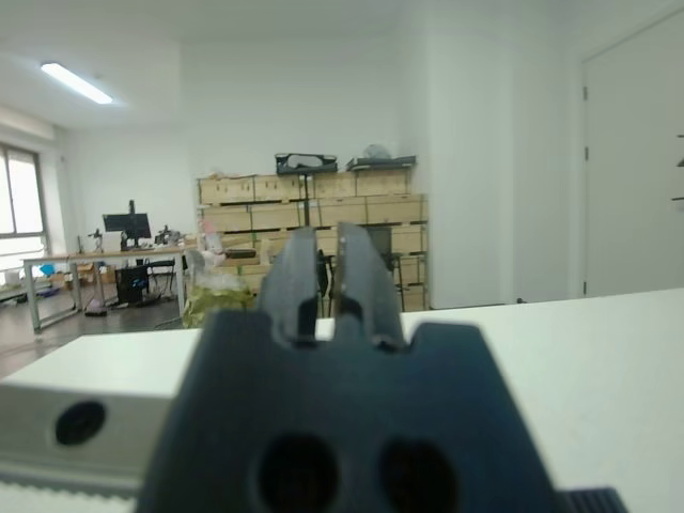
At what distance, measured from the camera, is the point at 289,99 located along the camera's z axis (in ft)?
9.343

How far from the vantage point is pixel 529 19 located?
2.236m

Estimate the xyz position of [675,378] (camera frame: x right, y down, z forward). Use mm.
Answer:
(412, 143, 352)

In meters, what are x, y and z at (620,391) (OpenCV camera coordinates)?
(0.329, 0.149, 0.342)

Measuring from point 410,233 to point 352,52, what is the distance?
174.2cm

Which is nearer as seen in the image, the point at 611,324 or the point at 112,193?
the point at 611,324

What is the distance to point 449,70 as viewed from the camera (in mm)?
2283

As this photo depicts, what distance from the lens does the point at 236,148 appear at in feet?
9.402

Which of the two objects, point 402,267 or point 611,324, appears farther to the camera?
point 402,267

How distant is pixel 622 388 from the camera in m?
0.347

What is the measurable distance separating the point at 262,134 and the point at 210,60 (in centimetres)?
77.7

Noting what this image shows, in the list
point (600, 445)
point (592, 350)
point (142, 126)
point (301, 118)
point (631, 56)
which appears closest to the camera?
point (600, 445)

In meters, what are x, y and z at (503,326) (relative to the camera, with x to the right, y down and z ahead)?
(0.322, 0.124, 0.570)

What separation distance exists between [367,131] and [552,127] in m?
1.435

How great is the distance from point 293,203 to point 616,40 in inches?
90.88

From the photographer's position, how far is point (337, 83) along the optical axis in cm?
285.6

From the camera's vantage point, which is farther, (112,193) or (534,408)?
(112,193)

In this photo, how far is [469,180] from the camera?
2.372 meters

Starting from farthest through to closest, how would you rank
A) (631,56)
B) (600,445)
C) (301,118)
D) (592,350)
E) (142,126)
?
(142,126) → (301,118) → (631,56) → (592,350) → (600,445)

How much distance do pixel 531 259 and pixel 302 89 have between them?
94.40 inches

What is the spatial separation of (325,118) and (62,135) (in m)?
3.586

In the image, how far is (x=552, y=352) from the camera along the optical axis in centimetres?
45.7

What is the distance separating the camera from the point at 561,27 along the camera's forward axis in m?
2.231
